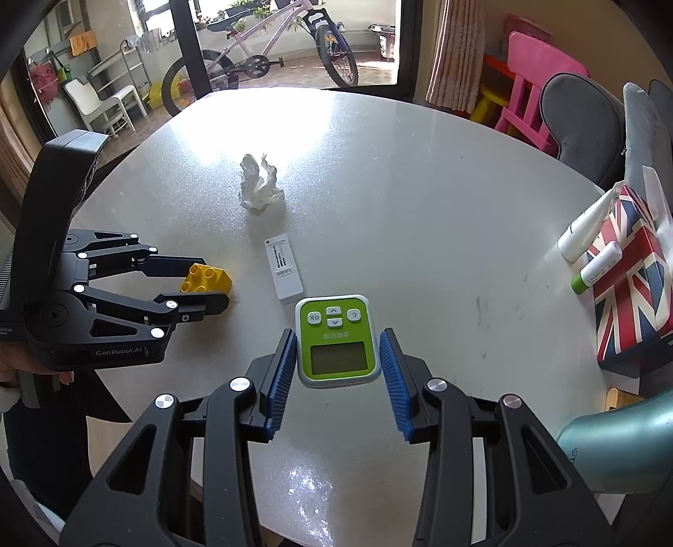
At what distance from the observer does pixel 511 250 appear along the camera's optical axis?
0.653 feet

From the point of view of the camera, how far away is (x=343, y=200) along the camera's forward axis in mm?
235

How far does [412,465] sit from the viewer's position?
12.4cm

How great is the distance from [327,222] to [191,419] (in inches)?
7.38

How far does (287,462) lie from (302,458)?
0.034 feet

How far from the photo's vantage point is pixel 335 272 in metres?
0.197

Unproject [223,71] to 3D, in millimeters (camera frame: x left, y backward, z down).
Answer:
(649, -1039, -1155)

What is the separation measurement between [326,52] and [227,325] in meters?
1.517

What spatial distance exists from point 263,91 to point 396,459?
0.596m

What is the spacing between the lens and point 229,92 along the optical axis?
17.57 inches

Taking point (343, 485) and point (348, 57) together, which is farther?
point (348, 57)

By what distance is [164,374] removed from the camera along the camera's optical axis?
15.9 centimetres

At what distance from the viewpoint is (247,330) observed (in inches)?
6.94

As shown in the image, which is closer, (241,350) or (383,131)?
(241,350)

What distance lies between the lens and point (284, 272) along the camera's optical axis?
0.618 ft

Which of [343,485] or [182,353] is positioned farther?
[182,353]

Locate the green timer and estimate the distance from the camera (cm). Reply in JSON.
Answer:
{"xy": [335, 340], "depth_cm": 12.0}

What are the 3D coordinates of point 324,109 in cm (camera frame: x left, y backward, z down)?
(1.8, -34.3, -25.3)
